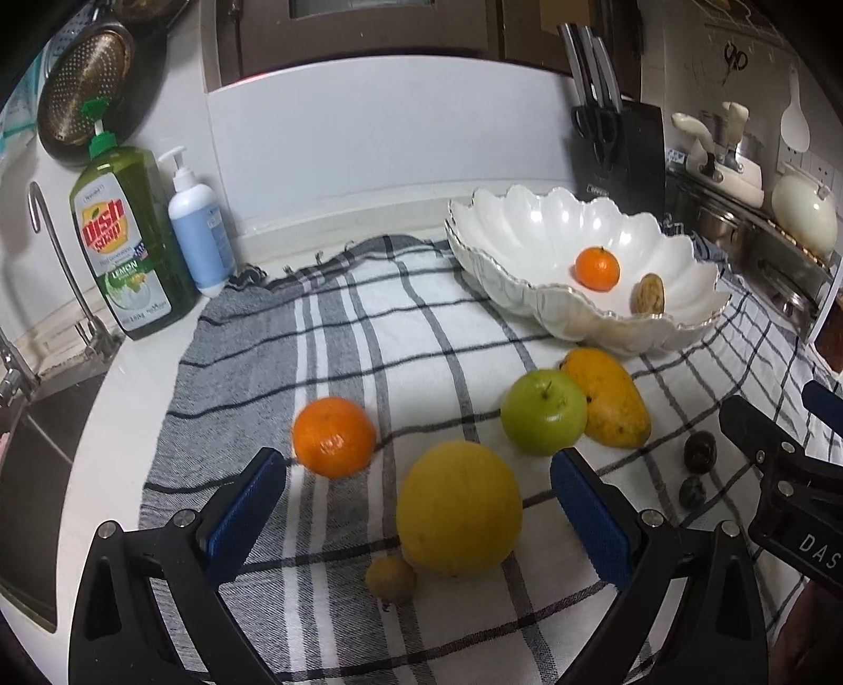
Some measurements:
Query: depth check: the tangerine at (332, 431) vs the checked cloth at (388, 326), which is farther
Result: The checked cloth.
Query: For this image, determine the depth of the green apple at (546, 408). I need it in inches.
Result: 6.0 in.
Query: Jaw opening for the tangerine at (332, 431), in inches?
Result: 1.7 in.
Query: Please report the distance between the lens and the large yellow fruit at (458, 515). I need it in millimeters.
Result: 106 mm.
